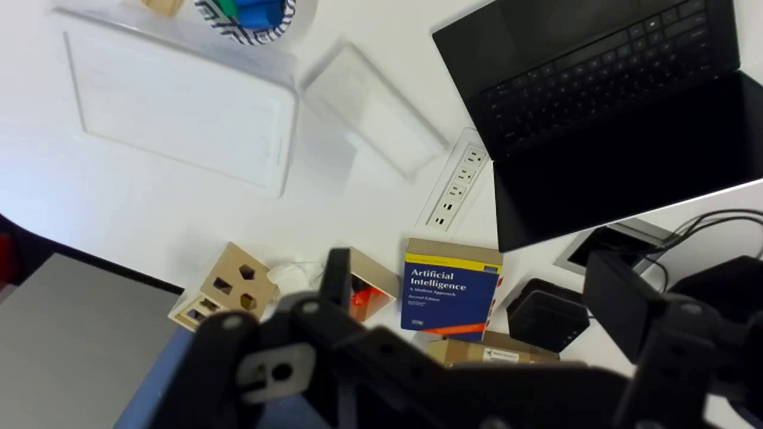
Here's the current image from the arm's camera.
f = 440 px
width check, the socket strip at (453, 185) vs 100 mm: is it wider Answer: No.
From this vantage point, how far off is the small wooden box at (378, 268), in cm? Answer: Looks like 90.2 cm.
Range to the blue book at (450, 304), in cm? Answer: Depth: 87.0 cm.
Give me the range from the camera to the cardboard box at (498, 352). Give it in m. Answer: About 0.917 m from the camera.
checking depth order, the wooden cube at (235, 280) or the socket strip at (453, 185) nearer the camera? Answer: That's the socket strip.
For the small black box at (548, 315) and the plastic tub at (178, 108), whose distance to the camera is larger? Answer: The small black box is the farther one.
